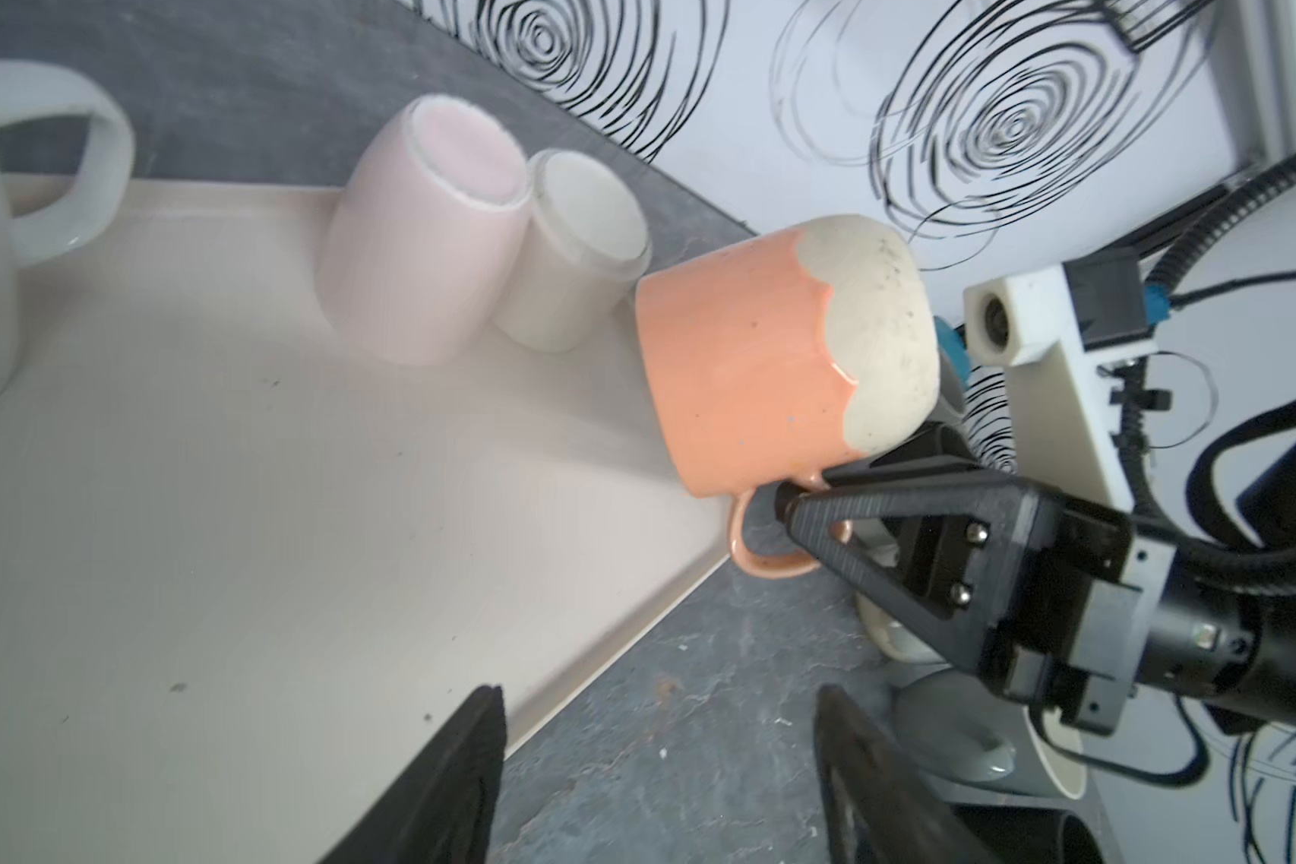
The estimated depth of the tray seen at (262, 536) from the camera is 202 millimeters.
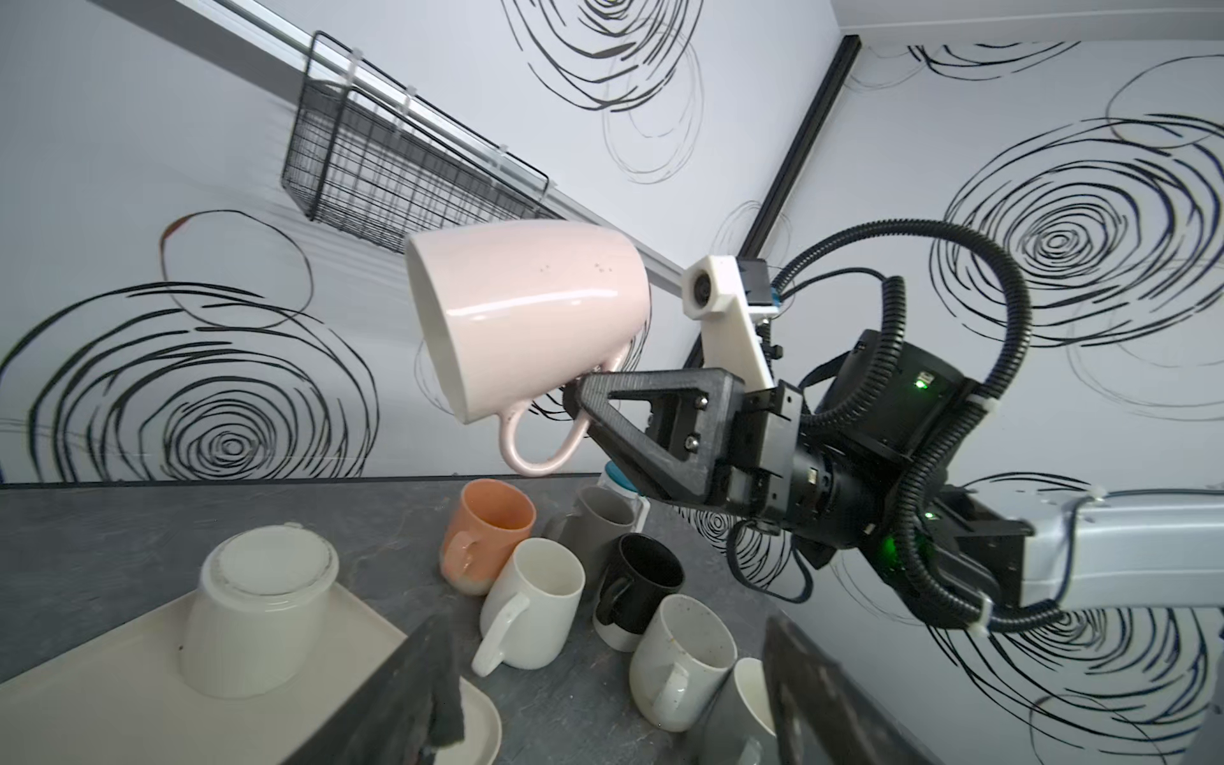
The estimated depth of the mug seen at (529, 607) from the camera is 406 millimeters.
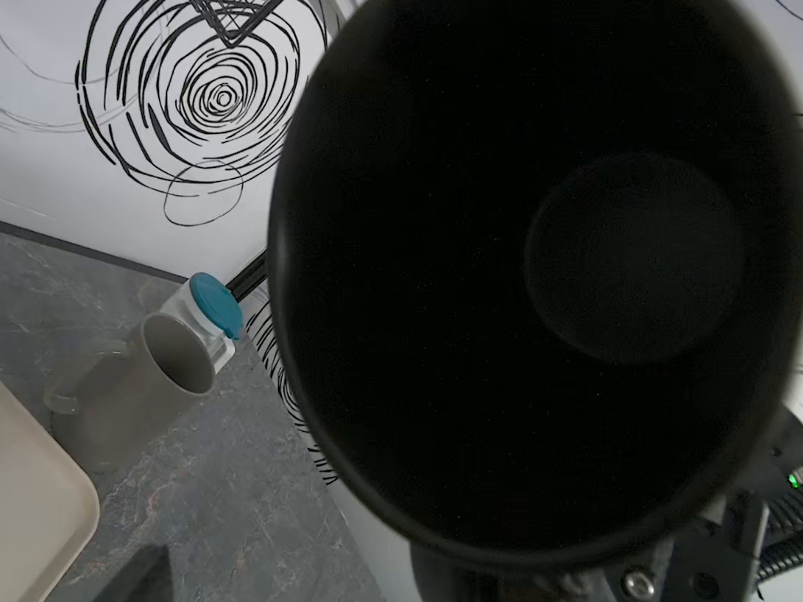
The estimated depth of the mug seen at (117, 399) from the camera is 389 millimeters.
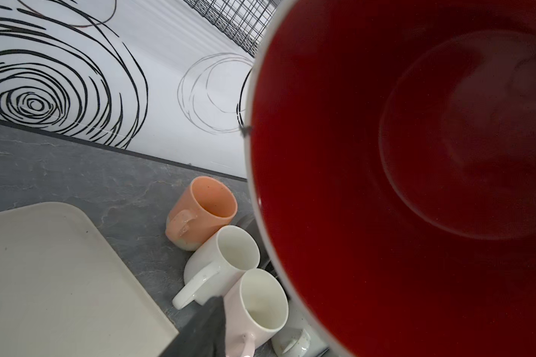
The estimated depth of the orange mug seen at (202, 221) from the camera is 394 millimeters.
